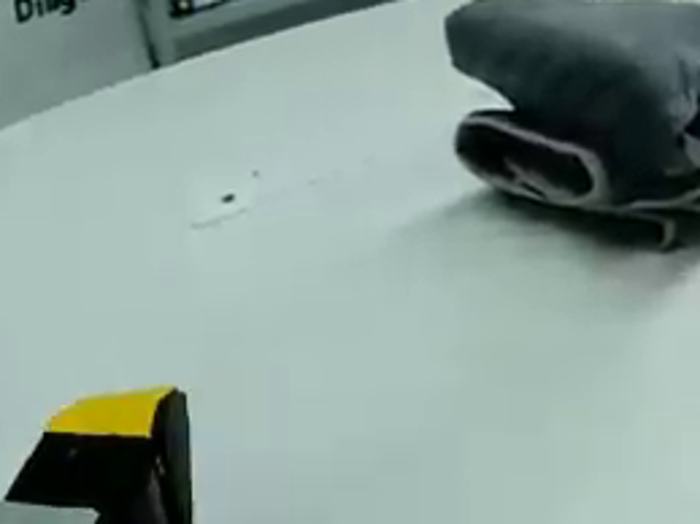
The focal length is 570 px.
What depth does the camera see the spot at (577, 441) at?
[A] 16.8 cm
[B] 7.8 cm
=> A
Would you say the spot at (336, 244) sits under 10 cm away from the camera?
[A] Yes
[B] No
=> B
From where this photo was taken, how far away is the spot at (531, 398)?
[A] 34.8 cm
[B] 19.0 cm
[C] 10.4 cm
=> B
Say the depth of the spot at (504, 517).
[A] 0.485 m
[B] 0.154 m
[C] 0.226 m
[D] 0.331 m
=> B
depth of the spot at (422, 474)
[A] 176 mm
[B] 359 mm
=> A
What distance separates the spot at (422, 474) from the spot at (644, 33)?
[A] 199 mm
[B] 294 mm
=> A
